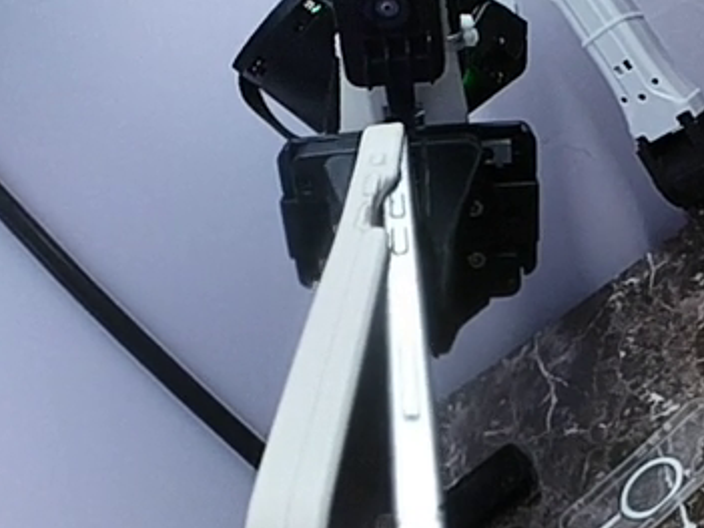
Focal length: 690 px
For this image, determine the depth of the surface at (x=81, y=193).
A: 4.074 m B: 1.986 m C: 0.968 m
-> C
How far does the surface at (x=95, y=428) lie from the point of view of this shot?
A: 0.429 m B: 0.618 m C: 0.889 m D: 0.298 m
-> C
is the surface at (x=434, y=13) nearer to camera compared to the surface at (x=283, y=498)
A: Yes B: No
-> B
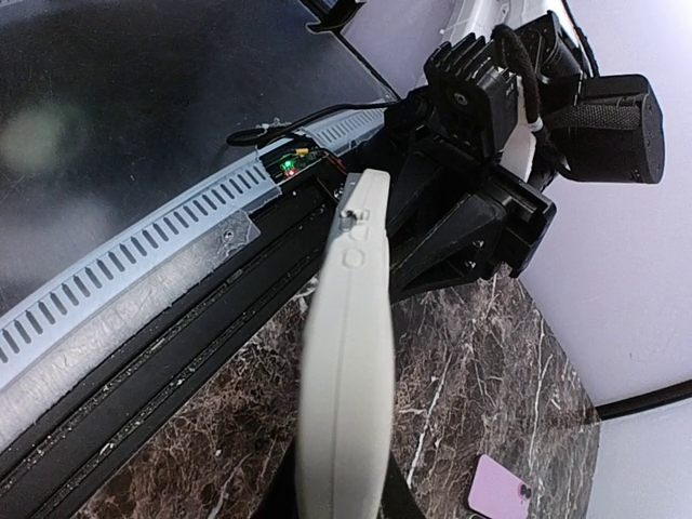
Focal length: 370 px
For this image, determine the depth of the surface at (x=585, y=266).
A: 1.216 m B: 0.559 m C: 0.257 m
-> B
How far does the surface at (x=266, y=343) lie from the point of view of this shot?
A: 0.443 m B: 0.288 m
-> B
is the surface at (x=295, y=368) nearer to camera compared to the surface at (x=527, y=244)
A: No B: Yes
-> A
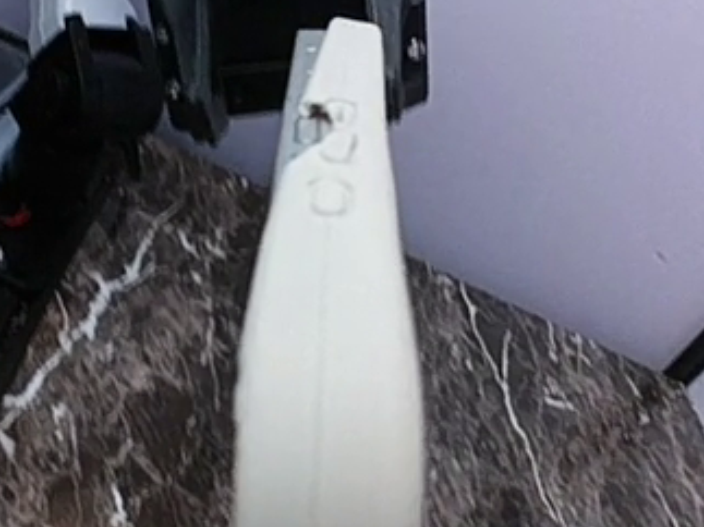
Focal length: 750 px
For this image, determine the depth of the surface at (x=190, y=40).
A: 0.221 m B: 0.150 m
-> A
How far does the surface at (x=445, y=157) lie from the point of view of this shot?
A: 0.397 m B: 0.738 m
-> B
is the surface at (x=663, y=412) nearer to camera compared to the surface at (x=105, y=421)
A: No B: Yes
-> A
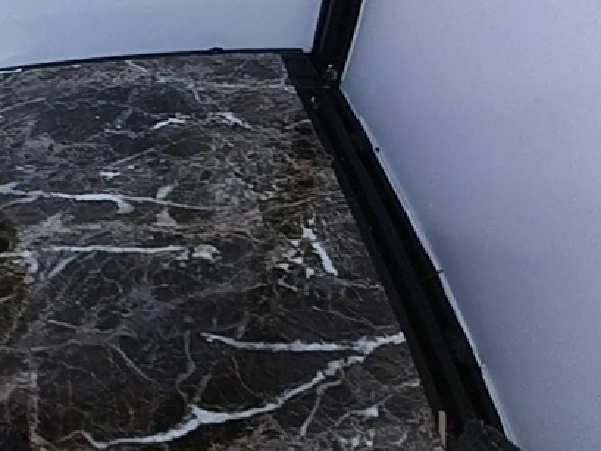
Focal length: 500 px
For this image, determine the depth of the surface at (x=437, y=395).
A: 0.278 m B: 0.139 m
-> A
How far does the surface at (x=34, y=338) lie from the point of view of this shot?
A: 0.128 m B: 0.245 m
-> B
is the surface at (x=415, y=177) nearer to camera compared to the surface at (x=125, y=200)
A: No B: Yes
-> A
